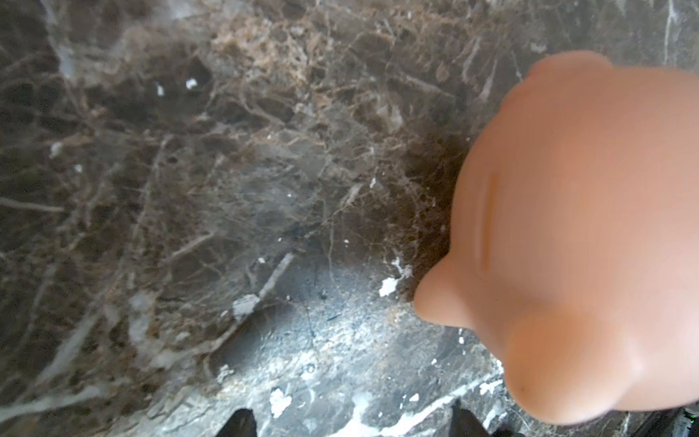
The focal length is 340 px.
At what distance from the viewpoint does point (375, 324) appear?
148 mm

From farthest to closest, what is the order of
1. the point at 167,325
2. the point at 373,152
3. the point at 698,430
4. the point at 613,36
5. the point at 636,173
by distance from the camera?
1. the point at 698,430
2. the point at 613,36
3. the point at 373,152
4. the point at 167,325
5. the point at 636,173

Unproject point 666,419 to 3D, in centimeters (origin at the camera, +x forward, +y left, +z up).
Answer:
(33.8, -33.0, -19.6)

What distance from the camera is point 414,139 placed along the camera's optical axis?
15.5 centimetres

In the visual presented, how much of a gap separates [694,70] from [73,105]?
47.9cm

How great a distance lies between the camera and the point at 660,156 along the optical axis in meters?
0.085

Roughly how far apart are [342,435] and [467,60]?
0.174 meters

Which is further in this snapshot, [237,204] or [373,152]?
[373,152]

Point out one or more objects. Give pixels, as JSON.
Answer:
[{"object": "pink pig", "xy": [620, 248]}]

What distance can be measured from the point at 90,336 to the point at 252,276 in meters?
0.048

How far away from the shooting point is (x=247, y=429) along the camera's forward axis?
8.5cm

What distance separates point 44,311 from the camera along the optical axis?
91 mm

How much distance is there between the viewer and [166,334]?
106 mm

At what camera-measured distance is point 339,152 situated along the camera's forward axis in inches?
5.34

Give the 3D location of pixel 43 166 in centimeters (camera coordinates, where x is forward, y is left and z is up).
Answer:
(9.0, 8.1, 1.3)

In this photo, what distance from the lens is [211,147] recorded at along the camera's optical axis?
111 mm

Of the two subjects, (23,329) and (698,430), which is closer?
(23,329)

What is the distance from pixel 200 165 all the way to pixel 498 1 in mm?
169
